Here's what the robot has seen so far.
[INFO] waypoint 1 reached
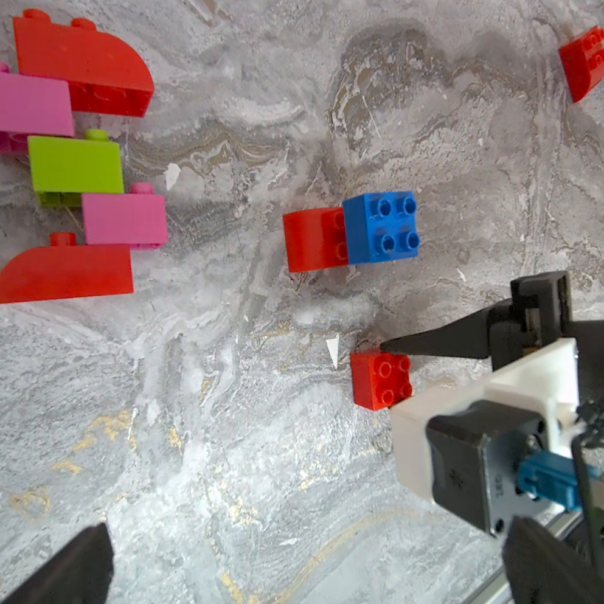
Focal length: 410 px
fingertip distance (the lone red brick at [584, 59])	43.1 centimeters
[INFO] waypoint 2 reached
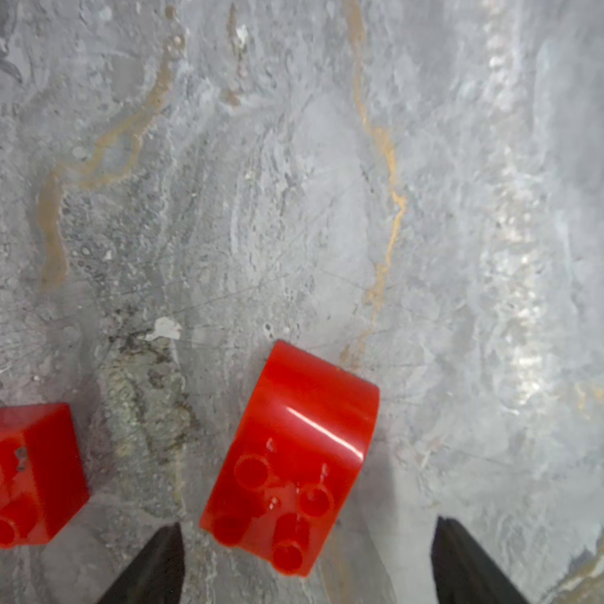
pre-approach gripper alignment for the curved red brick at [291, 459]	left: 0.4 centimeters, up: 1.9 centimeters
